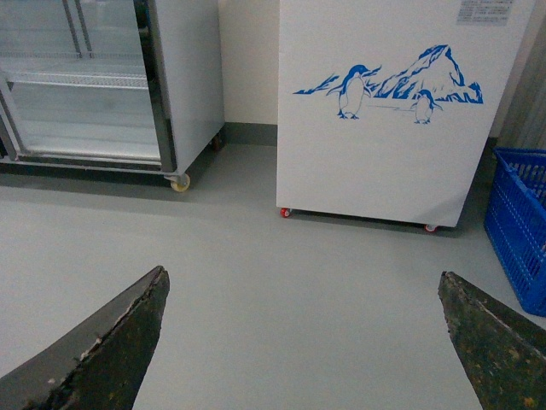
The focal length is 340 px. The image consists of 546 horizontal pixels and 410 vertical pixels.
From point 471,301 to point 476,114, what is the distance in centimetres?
80.3

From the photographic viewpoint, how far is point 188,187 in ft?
3.770

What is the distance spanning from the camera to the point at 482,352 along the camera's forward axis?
0.082 m

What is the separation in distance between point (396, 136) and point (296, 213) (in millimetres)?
372

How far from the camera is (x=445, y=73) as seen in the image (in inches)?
28.04

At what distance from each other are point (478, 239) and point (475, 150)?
0.976ft

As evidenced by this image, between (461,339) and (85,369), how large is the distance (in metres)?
0.089

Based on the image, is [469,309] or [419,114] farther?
[419,114]

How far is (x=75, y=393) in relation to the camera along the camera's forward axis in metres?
0.061

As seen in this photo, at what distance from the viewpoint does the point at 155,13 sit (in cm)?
77.2

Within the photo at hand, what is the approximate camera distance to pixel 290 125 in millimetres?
848

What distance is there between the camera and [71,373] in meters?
0.060

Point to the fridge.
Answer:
[102, 77]

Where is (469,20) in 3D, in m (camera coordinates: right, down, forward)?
(0.384, -0.370, 0.658)

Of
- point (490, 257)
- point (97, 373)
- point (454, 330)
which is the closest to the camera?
point (97, 373)

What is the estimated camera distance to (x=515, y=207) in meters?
0.796

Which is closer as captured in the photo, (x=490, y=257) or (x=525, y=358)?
(x=525, y=358)

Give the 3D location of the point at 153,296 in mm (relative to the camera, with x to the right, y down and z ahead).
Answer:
(-31, 22, 88)
